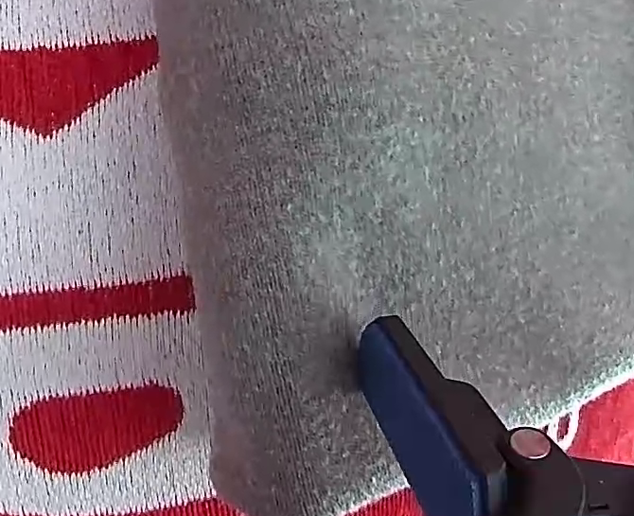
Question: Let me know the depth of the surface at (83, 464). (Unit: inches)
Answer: About 5.6 in.

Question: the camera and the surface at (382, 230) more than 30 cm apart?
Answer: No.

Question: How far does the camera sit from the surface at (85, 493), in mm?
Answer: About 144 mm.

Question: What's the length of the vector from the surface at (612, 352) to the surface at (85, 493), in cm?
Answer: About 15.7 cm.

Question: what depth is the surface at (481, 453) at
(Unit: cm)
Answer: About 8.2 cm.

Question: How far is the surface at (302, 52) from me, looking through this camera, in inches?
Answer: About 4.7 in.

